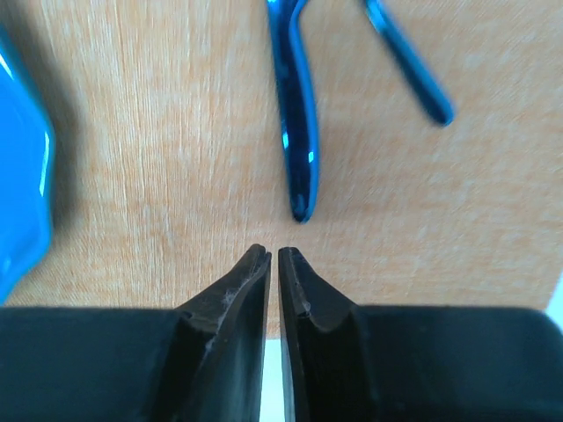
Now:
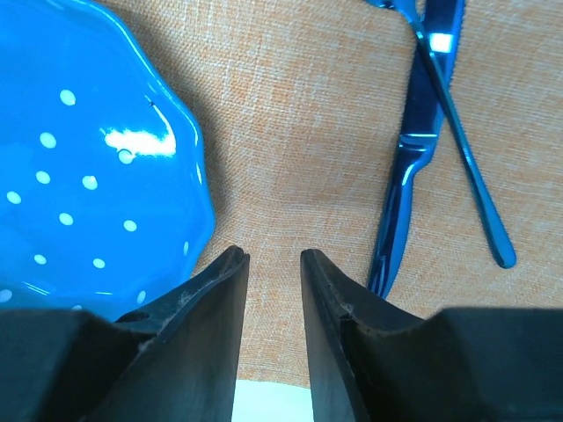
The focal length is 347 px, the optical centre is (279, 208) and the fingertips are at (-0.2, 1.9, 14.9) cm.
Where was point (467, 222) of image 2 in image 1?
[383, 75]
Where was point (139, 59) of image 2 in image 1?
out of view
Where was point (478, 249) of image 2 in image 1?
[407, 109]
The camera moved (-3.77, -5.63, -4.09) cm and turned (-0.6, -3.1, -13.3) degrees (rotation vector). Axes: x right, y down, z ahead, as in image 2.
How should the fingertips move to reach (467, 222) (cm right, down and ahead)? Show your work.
Same point in image 1: (383, 75)
Lens distortion: small
Without the rotation = (383, 75) rotated by (0.6, 3.1, 13.3) degrees = (433, 99)
Disparity in y = 99 − 222 = -123 px
Pixels from centre = 99 − 208 = -109 px
Depth = (focal length × move down − pixels from centre × move ahead) ÷ disparity = (347 × (-5.63) − (-109) × (-4.09)) ÷ (-123) = (-1953.61 − 445.81) ÷ (-123) = -2399.42 ÷ (-123) = 19.5 cm
Right of the camera = (x − centre x) × depth ÷ focal length = (467 − 279) × 19.5 ÷ 347 = 10.6 cm
Down from the camera = (y − centre y) × depth ÷ focal length = (222 − 208) × 19.5 ÷ 347 = 0.8 cm
Offset = (right, down, depth) − fingertips = (10.6, 0.8, 19.5) − (-0.2, 1.9, 14.9) = (10.8, -1.1, 4.6) cm
Would the fingertips close on that exact spot? no
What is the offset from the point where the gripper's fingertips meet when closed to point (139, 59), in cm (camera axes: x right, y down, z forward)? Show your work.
Same point in image 1: out of view, so can't triangulate
Depth ≈ 14.3 cm
Right of the camera = (x − centre x) × depth ÷ focal length = (139 − 279) × 14.3 ÷ 347 = -5.8 cm
Down from the camera = (y − centre y) × depth ÷ focal length = (59 − 208) × 14.3 ÷ 347 = -6.1 cm
Offset = (right, down, depth) − fingertips = (-5.8, -6.1, 14.3) − (-0.2, 1.9, 14.9) = (-5.6, -8.0, -0.6) cm
Would the fingertips close on that exact spot? no
